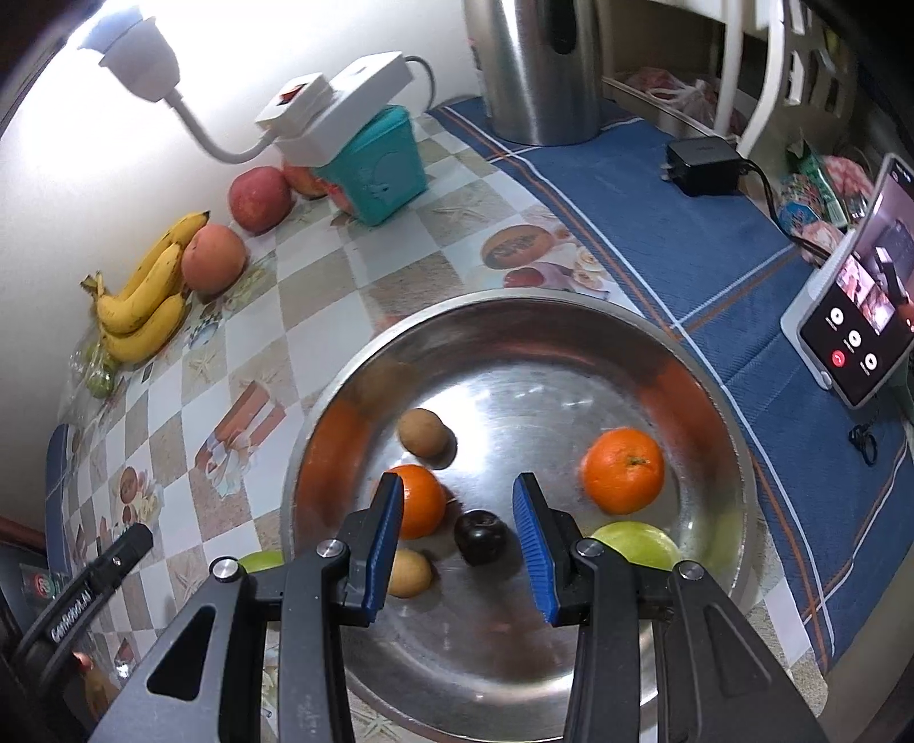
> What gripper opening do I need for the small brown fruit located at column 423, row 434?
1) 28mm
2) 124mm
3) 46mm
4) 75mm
1) 28mm
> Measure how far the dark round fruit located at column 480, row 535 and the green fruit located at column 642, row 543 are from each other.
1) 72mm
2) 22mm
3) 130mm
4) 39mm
1) 72mm
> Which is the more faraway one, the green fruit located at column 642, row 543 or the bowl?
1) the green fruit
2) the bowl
2) the bowl
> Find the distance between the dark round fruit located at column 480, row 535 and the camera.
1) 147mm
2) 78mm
1) 147mm
